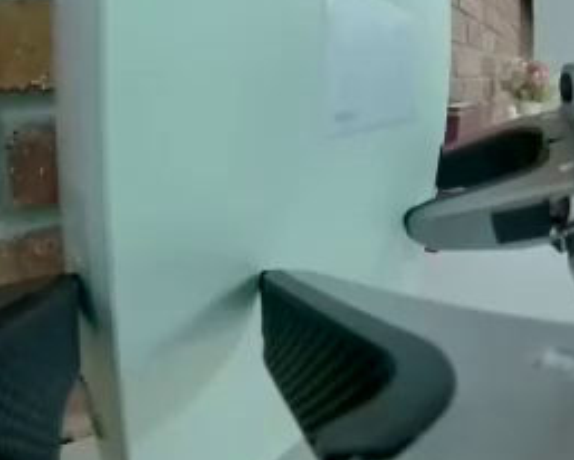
So how far away from us is point [97, 338] in this picture in inches?
Answer:
3.4
Is the separation between point [25, 318] and the camera under 1.1 inches?
Answer:
No
Find any box and give the pixel.
Answer:
[226, 83]
